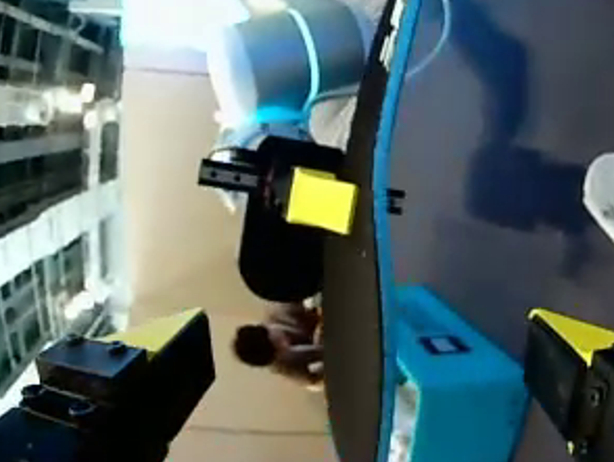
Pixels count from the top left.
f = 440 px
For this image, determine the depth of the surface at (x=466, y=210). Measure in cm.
63.3 cm from the camera.

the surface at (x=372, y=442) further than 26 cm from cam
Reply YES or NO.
NO

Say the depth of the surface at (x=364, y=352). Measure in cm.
About 16.5 cm from the camera.

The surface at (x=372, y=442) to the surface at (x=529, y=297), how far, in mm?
It comes to 385 mm.

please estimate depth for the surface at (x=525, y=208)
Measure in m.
I'd estimate 0.477 m.

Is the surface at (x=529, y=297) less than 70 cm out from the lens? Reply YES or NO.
YES

